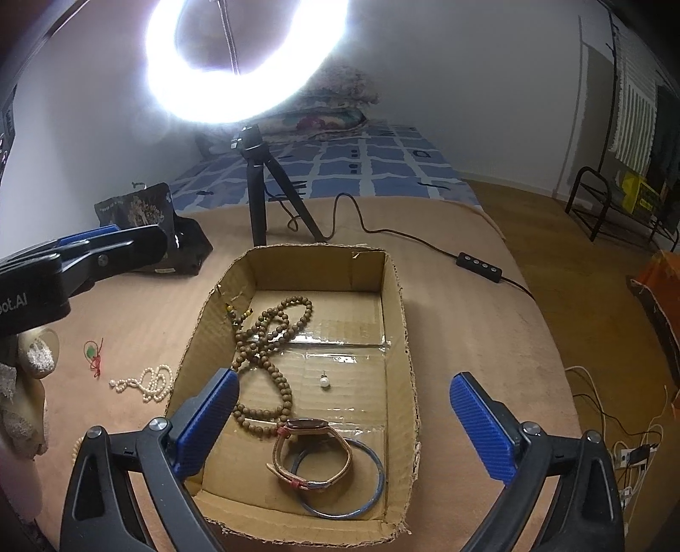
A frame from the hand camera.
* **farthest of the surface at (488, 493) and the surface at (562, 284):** The surface at (562, 284).
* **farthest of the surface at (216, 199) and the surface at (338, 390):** The surface at (216, 199).
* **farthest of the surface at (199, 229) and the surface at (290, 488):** The surface at (199, 229).
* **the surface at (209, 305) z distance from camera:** 22.7 centimeters.
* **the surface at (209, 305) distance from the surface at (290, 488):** 17.7 centimeters.
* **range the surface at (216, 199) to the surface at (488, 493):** 72.6 centimeters.
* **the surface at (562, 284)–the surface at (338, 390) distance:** 105.9 centimeters.
